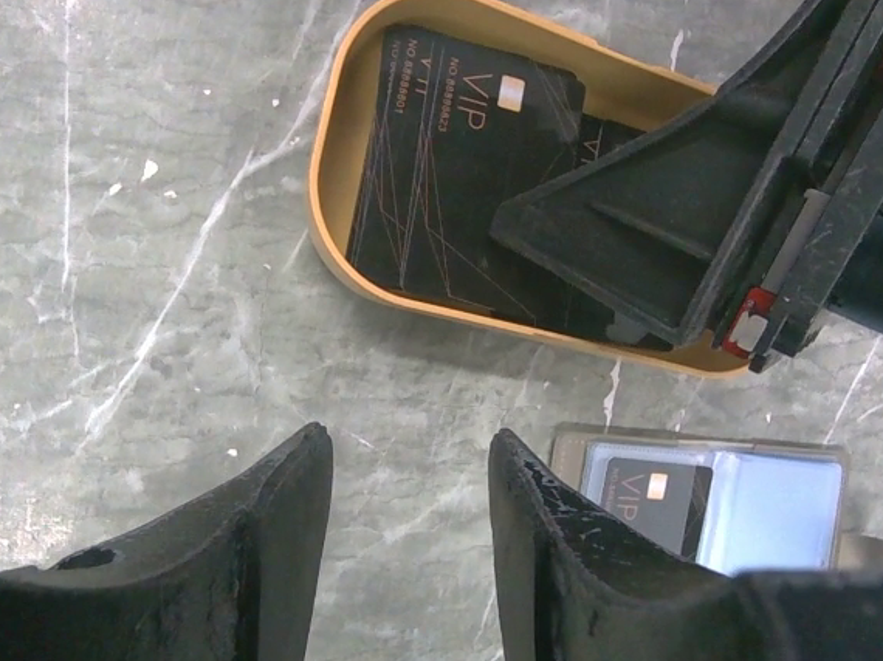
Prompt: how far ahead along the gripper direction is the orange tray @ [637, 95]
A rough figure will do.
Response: About 15 centimeters

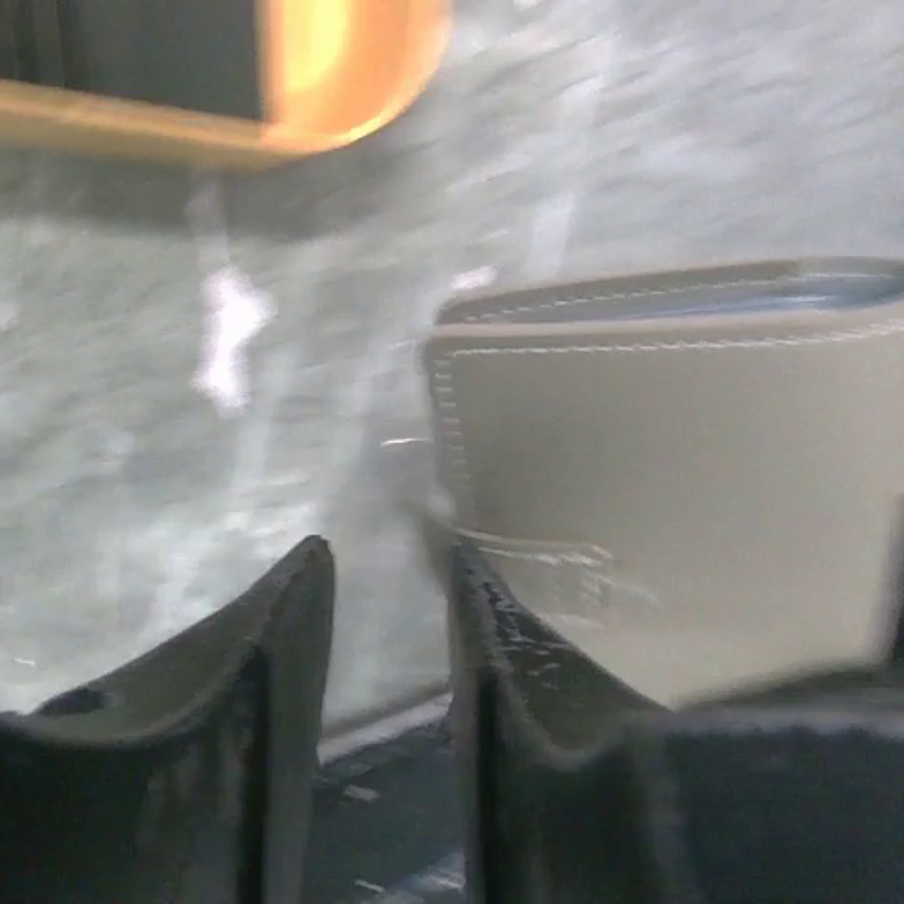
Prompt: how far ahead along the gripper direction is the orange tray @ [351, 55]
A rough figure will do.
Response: About 13 centimeters

